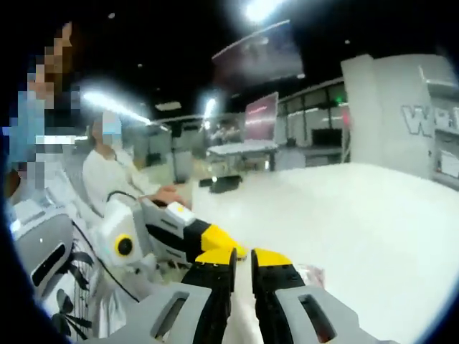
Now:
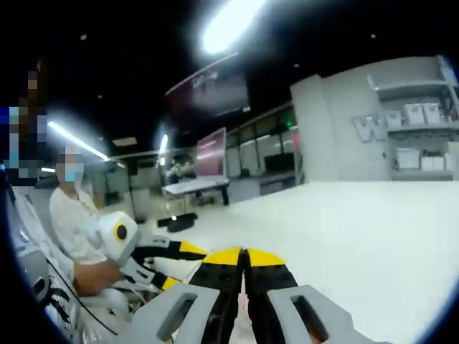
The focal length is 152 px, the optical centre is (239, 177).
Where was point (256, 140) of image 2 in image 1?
[304, 112]
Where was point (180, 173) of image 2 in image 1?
[225, 137]
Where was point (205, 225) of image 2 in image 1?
[248, 190]
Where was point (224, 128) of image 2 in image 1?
[276, 93]
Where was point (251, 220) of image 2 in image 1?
[296, 190]
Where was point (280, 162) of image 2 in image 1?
[327, 137]
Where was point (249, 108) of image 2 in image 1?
[303, 75]
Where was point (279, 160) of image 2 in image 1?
[327, 134]
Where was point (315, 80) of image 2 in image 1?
[366, 60]
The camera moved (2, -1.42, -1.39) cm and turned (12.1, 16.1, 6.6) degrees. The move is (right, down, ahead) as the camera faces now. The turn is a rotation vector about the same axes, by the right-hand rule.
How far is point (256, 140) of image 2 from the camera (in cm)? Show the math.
In image 1: (304, 112)
Lens distortion: too large to triangulate
Depth by eye: about 444.4 cm
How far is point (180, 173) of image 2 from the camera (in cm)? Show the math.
In image 1: (225, 137)
Lens distortion: small
Without the rotation = (225, 137) rotated by (-12.1, -16.1, -6.6) degrees = (178, 173)
Disparity in x = 178 - 180 = -2 px, too small to triangulate
Depth by eye: about 419.0 cm
